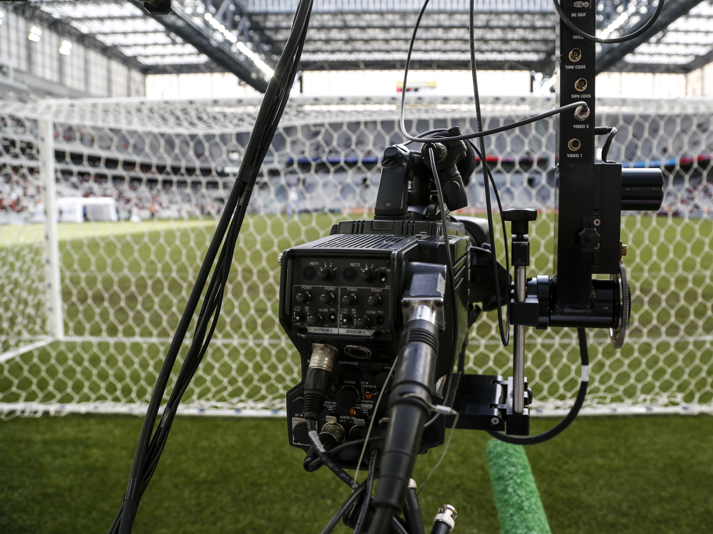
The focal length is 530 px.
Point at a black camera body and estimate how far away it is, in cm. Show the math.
Location: (371, 295)
Edges: (306, 447), (456, 132)
Span in the image = √((456 − 306)² + (447 − 132)²) = 349 px
Actual span ≈ 33.8 cm
Depth = focal length × actual span ÷ span in the image = 530 × 33.8 ÷ 349 = 51.3 cm
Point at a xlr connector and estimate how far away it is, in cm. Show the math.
Location: (318, 379)
Edges: (309, 419), (325, 345)
Span in the image = √((325 − 309)² + (419 − 345)²) = 76 px
Actual span ≈ 7.1 cm
Depth = focal length × actual span ÷ span in the image = 530 × 7.1 ÷ 76 = 49.5 cm
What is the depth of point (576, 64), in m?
0.620
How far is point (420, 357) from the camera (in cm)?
39.5
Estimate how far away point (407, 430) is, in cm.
36.1
